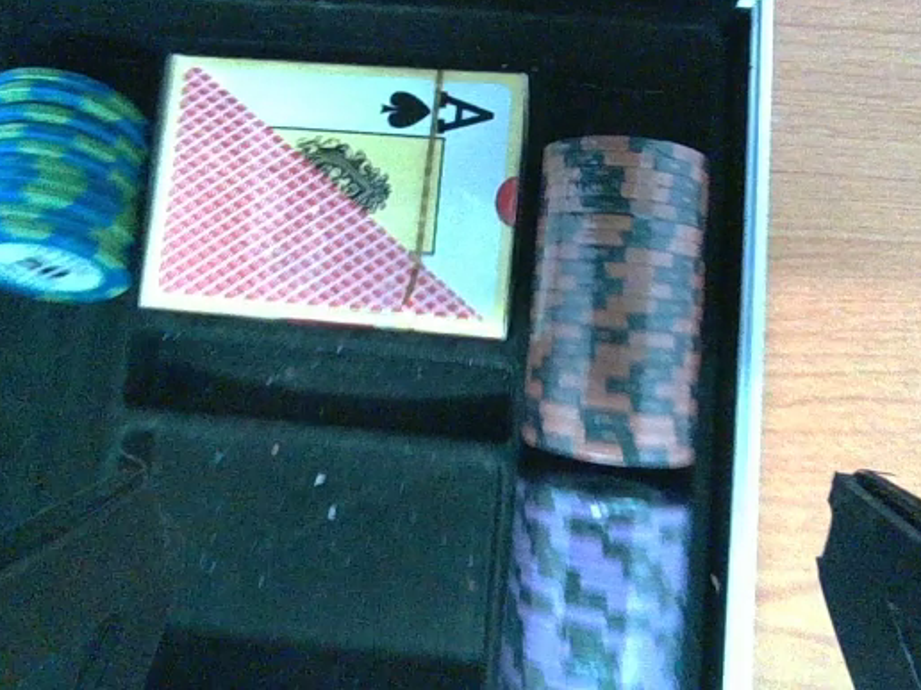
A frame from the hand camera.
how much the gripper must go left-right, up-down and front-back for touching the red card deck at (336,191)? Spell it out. Left two inches; up one inch; forward three inches
